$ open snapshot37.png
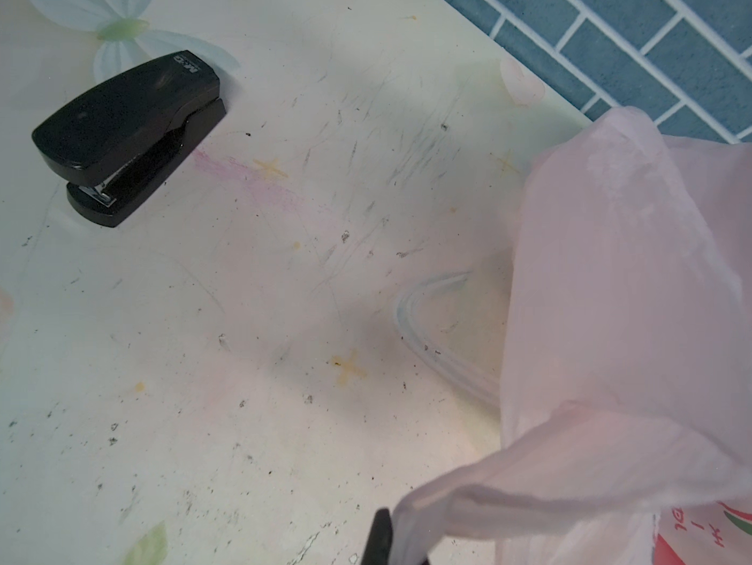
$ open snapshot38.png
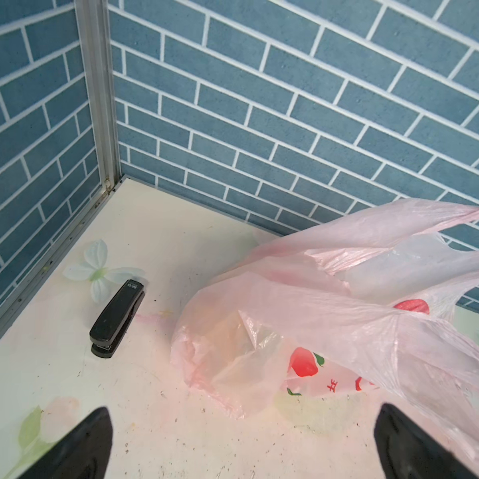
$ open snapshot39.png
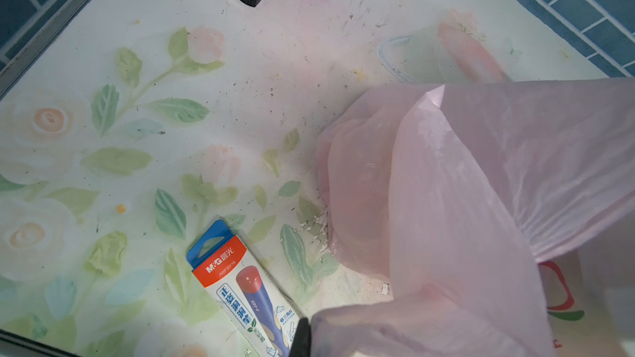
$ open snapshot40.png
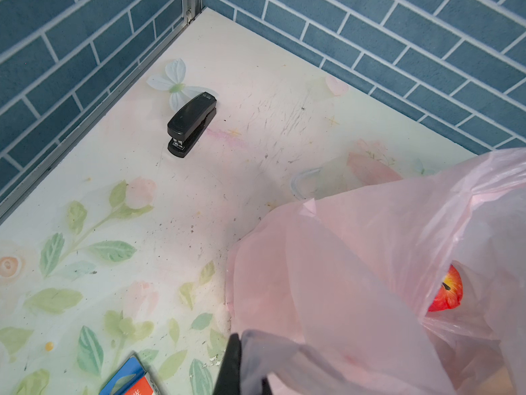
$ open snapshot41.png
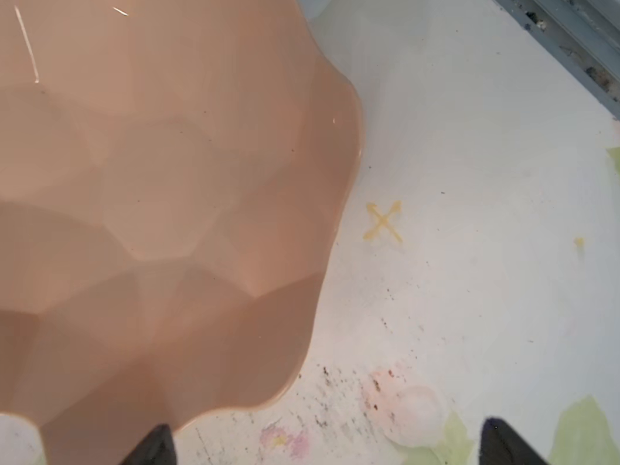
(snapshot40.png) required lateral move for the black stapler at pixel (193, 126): left
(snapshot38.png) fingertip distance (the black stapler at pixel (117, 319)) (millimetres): 318
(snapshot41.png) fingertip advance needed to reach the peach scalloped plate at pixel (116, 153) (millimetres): 182
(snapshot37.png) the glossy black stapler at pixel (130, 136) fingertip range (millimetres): 208
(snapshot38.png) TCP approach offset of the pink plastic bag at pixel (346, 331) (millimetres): 95
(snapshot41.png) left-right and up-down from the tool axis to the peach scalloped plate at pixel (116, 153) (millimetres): left: 129 / up: 7
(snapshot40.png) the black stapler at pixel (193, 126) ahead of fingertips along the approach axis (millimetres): 280
